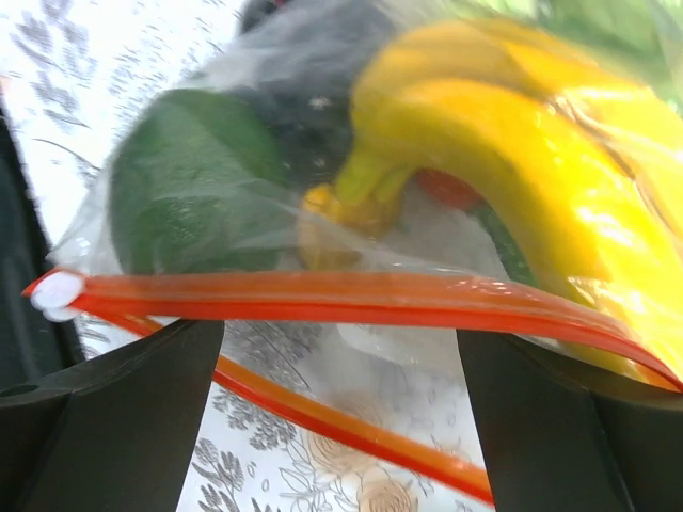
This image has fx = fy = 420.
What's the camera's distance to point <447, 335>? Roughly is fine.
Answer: It's roughly 212 mm from the lens.
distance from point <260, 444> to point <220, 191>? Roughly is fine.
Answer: ~125 mm
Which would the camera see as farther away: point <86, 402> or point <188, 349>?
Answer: I think point <188, 349>.
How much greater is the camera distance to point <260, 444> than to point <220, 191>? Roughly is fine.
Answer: Point <260, 444> is farther by 37 mm.
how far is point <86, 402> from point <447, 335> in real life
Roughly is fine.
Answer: It comes to 171 mm.
